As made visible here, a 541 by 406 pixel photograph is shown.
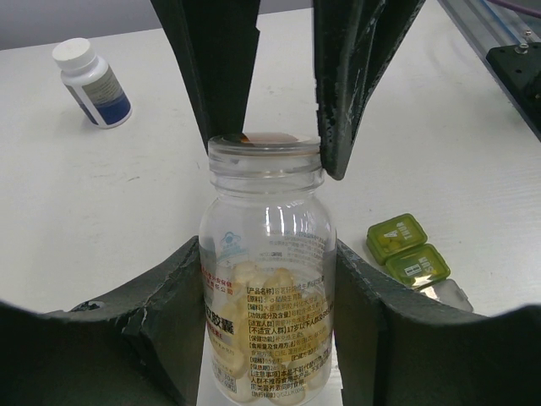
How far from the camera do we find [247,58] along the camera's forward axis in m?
0.11

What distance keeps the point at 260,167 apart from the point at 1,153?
42.7cm

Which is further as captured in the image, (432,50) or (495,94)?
(432,50)

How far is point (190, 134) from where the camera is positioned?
1.227 feet

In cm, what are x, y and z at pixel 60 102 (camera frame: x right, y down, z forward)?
(-27.3, -13.4, 42.6)

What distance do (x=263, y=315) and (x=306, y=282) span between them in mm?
17

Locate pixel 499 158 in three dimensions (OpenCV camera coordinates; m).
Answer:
(0.223, -0.047, 0.321)

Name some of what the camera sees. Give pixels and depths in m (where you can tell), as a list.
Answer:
- clear bottle [266,254]
- white-capped dark bottle [91,82]: 0.340 m

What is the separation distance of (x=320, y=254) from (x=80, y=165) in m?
0.34

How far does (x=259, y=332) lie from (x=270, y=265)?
0.92 inches

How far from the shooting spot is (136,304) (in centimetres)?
7.6

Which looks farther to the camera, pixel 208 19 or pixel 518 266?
pixel 518 266

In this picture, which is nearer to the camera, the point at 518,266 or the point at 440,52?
the point at 518,266

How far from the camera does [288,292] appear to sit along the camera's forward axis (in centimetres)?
10.6

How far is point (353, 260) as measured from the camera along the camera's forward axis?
0.11 metres

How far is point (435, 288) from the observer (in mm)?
237

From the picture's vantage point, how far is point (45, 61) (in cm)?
48.2

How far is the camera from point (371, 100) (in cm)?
37.9
